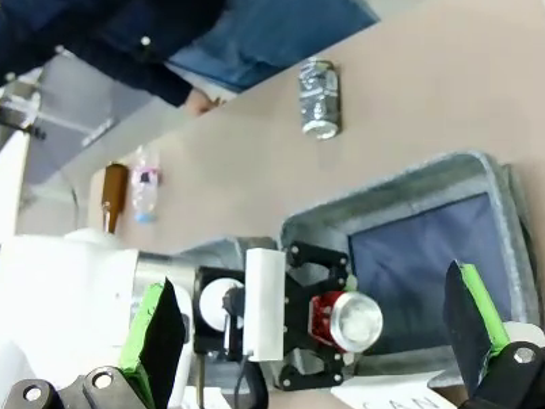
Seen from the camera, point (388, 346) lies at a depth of 59cm.
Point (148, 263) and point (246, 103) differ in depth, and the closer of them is point (148, 263).
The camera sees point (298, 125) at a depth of 79cm.
